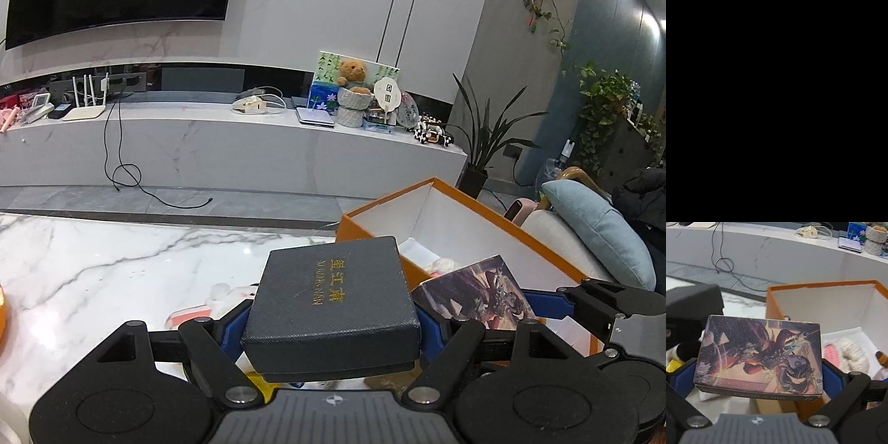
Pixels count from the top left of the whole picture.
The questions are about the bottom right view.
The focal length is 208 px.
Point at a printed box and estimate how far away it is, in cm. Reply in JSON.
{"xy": [762, 358], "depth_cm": 12.6}
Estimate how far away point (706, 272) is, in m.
1.458
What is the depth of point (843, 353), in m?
0.245
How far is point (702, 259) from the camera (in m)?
1.461
